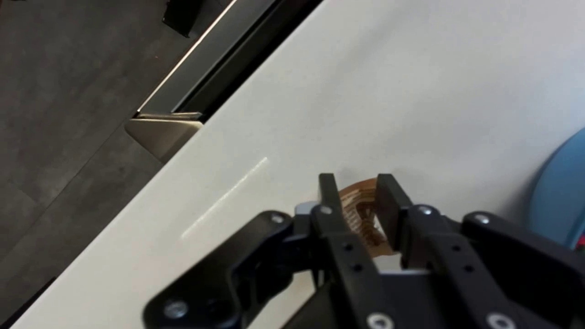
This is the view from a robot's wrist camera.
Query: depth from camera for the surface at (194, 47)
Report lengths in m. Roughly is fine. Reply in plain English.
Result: From the lens, the surface at (194, 47) is about 0.23 m away.
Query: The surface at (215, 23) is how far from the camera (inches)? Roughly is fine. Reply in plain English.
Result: From where the picture was taken, the surface at (215, 23) is about 9 in away.
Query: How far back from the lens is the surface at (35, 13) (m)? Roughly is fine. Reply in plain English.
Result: In camera coordinates, the surface at (35, 13) has a depth of 1.06 m.
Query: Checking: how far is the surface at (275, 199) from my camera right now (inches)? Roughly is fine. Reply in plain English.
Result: Seen from the camera, the surface at (275, 199) lies at a depth of 8 in.
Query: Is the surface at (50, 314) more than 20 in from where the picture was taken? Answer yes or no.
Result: no
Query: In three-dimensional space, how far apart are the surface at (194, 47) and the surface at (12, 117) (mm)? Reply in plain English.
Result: Measured point to point, the surface at (194, 47) and the surface at (12, 117) are 1304 mm apart.
